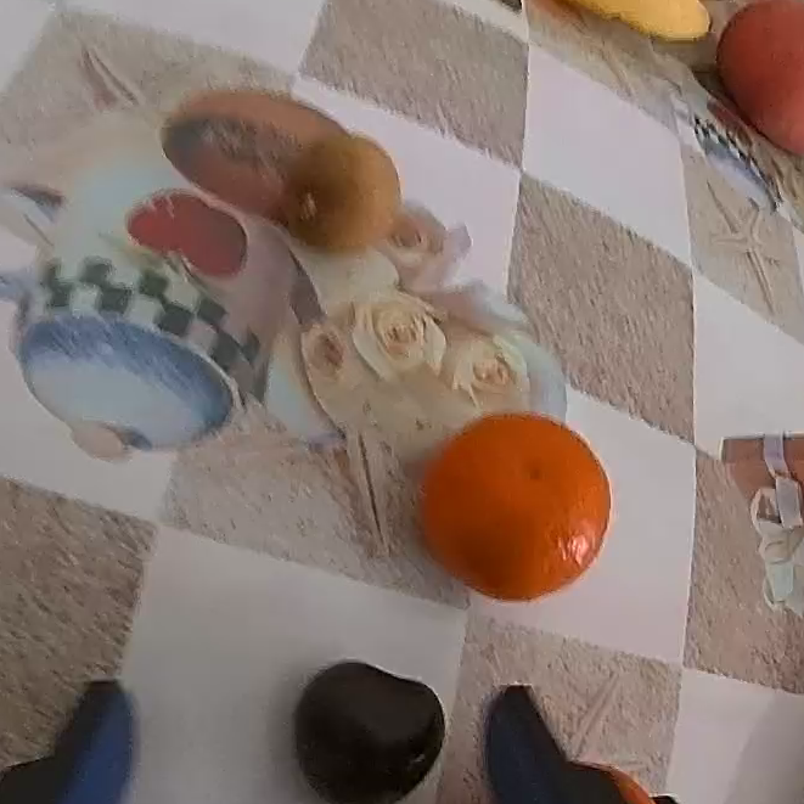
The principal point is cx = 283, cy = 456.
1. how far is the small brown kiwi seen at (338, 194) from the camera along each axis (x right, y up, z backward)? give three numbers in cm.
(0.8, 6.2, -14.3)
